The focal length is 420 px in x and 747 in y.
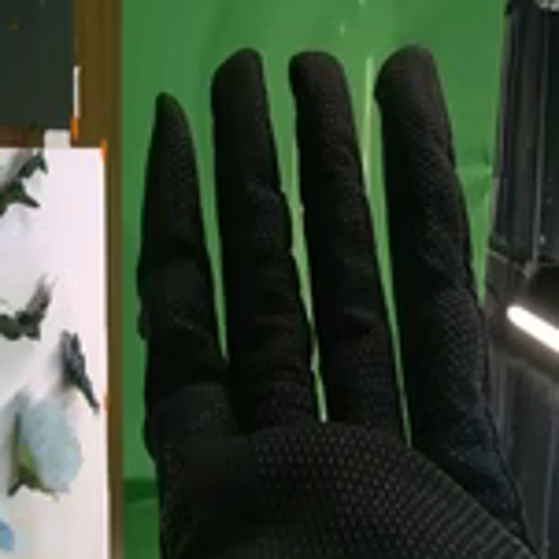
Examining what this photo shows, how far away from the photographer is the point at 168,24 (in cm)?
122.7

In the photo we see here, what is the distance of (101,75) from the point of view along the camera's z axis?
1.439 feet

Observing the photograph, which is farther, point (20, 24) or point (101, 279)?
point (101, 279)

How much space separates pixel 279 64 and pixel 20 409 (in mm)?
1050

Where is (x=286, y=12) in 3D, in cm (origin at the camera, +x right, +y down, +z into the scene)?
(2.5, -45.2, 125.1)

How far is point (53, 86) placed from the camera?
33.8 cm

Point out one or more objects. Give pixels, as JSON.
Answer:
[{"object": "pale flower", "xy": [49, 446]}]

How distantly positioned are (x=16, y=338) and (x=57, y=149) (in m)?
0.10

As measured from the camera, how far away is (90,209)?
418 millimetres

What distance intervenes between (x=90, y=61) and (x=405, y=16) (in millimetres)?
1097

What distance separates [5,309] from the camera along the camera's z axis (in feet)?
0.94

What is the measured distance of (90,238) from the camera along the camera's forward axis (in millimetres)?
419

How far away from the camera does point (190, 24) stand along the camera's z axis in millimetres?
1232

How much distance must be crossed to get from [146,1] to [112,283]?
34.69 inches

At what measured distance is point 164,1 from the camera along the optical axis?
1223 mm

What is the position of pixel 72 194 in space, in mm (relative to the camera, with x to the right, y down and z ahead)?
(-177, -42, 376)
